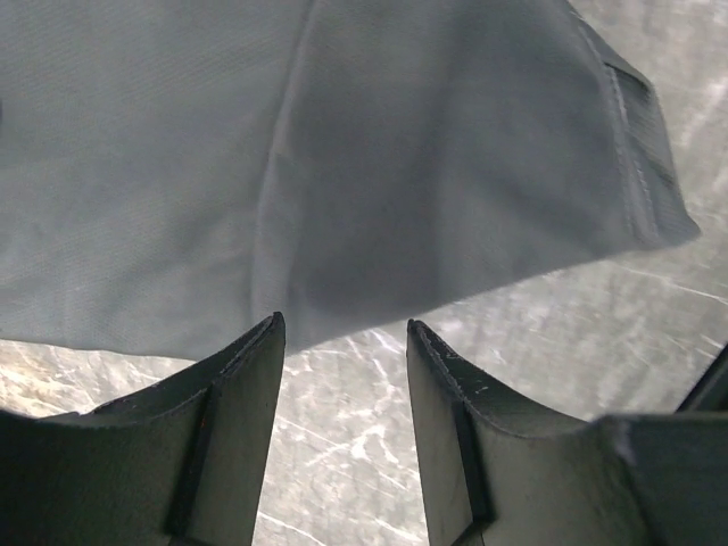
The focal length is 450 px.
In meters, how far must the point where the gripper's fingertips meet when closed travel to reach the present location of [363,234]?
0.04

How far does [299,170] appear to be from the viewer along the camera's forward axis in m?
0.15

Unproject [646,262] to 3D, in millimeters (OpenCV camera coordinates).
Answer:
(101, -5, 157)

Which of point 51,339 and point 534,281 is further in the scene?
point 51,339

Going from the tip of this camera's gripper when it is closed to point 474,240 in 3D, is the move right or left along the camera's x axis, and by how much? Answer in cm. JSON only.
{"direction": "right", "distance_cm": 4.6}

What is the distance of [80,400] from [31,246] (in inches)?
3.16

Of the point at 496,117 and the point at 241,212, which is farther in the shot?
the point at 241,212

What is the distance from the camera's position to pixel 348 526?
23.8cm

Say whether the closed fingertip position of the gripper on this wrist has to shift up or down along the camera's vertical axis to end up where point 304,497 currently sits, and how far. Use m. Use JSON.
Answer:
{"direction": "down", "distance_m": 0.098}

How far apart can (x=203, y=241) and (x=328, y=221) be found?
4.9 cm

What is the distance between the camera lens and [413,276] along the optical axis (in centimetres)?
16.6

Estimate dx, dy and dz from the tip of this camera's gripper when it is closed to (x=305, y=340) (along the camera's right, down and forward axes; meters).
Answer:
(-0.017, 0.009, 0.034)

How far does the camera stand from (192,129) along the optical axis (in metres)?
0.15

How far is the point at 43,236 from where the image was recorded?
0.17 meters

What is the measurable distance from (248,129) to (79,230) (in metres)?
0.08

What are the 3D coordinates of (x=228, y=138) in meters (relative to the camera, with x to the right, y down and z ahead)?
(-0.045, -0.046, 0.148)

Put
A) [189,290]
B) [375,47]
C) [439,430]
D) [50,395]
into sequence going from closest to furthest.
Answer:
[439,430] < [375,47] < [189,290] < [50,395]

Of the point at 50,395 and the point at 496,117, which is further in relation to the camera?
the point at 50,395

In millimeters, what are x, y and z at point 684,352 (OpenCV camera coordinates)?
(126, 30, 173)

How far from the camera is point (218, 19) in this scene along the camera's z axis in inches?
5.20

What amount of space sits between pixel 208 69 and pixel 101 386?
15.1 centimetres

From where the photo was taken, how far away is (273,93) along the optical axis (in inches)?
5.53

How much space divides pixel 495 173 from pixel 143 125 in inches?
4.66

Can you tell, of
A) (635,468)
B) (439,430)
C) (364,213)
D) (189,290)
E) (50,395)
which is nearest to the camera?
(635,468)

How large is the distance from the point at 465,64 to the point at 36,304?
0.627 ft

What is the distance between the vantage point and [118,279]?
0.18 metres

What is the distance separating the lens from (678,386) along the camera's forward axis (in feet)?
0.59
